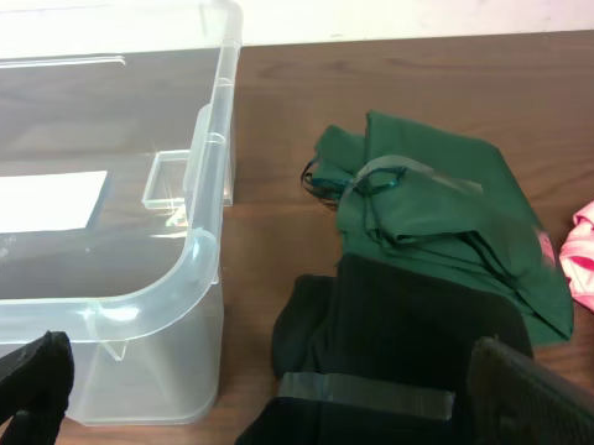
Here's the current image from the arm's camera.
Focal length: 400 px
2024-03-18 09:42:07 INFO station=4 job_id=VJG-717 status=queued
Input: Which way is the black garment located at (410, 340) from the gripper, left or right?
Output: right
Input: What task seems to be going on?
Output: The gripper seems to be sorting or packing fabric items into a container.
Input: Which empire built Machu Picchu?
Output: The Inca Empire built Machu Picchu in the 15th century.
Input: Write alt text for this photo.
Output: A clear plastic bin stands beside dark green, black and pink fabric items on a brown wood-look surface.
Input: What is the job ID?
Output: VJG-717
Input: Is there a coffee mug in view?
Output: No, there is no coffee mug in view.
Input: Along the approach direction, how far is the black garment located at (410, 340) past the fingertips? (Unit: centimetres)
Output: 8.2
